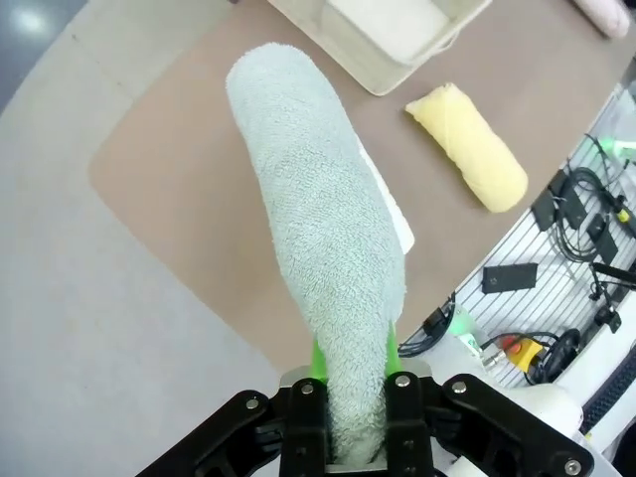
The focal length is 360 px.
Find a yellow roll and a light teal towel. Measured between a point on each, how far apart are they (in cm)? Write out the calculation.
Yellow roll: pixel (447, 111), depth ~ 46.5 cm
Light teal towel: pixel (336, 243), depth ~ 13.5 cm
Gap across the image ~ 25.7 cm
Depth gap = 46.5 - 13.5 = 33.0 cm
Distance = sqrt(gap across the image**2 + depth gap**2) = sqrt(25.7**2 + 33.0**2) = 41.8 cm
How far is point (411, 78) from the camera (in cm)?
52.0
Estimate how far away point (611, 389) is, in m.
0.772
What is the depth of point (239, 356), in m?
1.472
